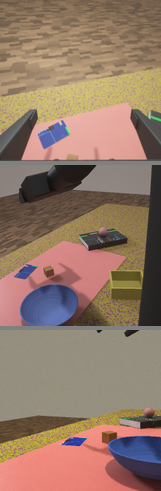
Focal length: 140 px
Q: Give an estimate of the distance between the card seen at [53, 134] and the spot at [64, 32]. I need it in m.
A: 1.82 m or so.
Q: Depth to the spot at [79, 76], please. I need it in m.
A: Approximately 1.46 m.
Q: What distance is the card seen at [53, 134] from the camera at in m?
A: 0.42 m.
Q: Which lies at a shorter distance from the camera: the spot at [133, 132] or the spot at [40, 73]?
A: Pretty sure it's the spot at [133, 132].
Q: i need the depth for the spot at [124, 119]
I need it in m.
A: That's 0.47 m.
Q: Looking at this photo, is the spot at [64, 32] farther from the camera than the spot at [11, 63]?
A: Yes.
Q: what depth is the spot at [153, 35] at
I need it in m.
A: 2.23 m.
